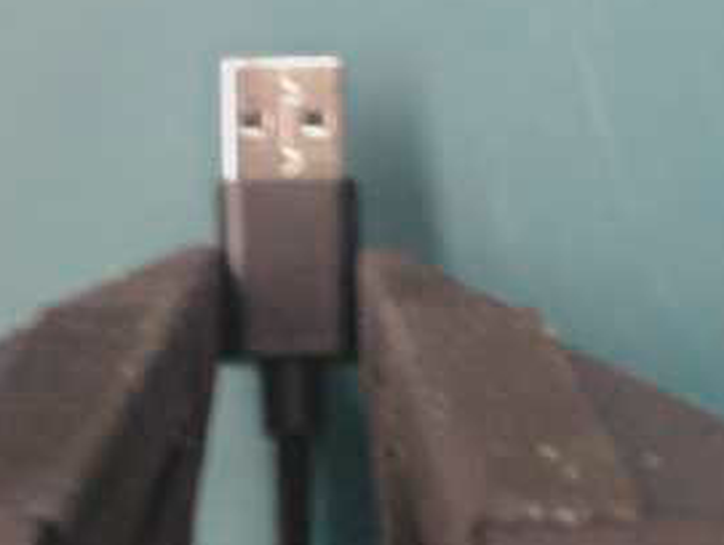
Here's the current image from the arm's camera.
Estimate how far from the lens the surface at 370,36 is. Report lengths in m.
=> 0.165
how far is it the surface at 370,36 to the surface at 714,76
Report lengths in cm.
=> 3.2
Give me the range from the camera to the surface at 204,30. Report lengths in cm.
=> 16.7
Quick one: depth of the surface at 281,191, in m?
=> 0.165
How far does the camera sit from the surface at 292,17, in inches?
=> 6.5
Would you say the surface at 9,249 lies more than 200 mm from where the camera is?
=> no
